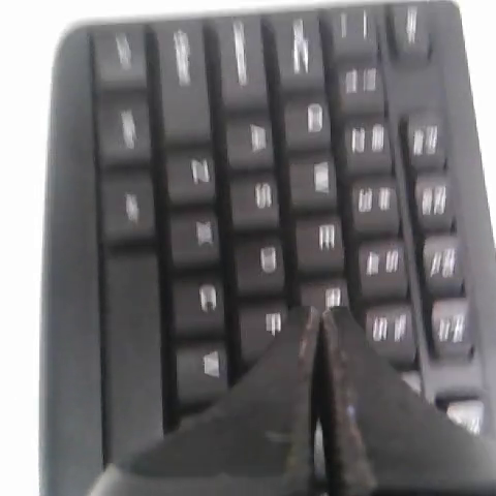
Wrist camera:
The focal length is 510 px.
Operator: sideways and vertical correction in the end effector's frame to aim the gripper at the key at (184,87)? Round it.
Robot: left: 4 centimeters, up: 6 centimeters
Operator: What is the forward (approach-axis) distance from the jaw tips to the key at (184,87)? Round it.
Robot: 7 centimeters
